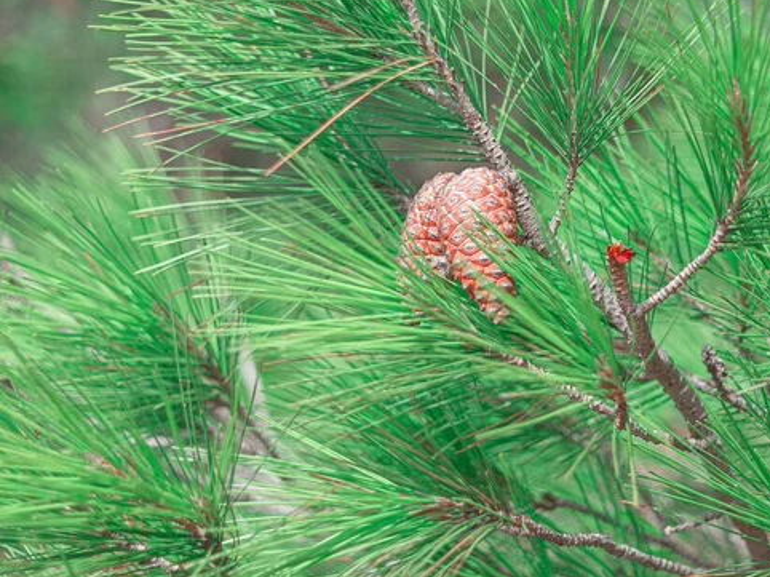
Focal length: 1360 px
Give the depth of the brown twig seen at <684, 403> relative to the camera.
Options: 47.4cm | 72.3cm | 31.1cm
72.3cm
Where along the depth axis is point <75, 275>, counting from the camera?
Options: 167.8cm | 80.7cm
80.7cm
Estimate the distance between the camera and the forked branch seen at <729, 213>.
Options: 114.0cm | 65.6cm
65.6cm
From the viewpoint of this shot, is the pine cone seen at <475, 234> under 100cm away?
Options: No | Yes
Yes
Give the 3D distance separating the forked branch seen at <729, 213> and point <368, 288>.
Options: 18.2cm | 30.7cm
18.2cm
